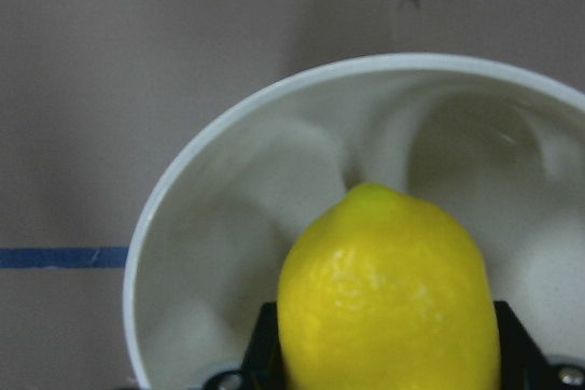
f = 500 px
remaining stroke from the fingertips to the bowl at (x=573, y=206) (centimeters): 2
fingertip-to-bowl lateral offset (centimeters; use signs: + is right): 7
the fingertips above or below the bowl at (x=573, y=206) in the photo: below
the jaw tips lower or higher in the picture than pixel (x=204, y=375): higher
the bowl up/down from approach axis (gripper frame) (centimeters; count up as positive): 3
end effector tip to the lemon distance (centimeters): 3
